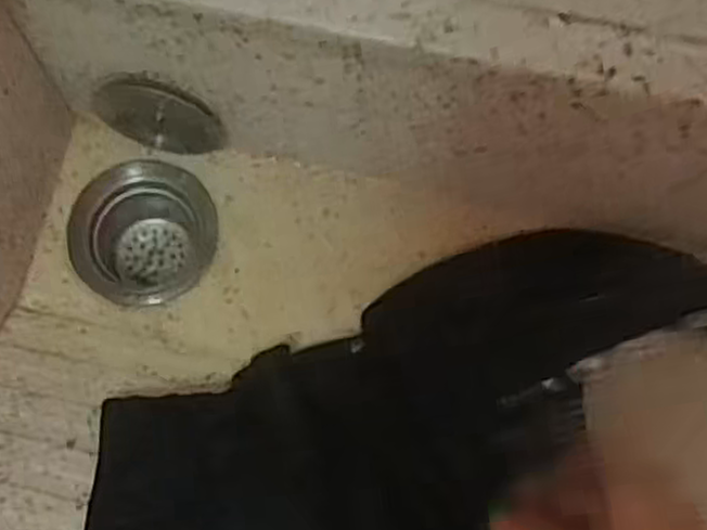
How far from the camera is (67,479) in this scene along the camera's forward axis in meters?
0.462

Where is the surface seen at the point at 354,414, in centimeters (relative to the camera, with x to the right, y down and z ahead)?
(-0.2, 9.3, 50.2)

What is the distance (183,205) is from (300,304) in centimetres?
11.8

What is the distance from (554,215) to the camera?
0.570 m

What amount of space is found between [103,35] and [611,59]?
27.2cm

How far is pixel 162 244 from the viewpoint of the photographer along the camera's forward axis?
63.0 centimetres

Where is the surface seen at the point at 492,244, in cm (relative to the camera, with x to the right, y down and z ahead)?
(8.7, -1.0, 57.0)

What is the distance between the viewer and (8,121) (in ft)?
1.632

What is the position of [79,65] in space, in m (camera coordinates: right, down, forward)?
(-0.176, -0.125, 0.524)

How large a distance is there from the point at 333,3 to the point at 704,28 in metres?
0.158

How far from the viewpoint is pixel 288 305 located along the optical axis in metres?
0.562

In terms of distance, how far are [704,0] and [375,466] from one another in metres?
0.280

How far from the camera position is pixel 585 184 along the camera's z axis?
53.4 cm

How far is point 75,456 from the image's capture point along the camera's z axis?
47.4 cm

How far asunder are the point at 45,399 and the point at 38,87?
7.95 inches

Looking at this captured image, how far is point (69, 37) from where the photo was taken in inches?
19.23

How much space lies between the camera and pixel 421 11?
40.0cm
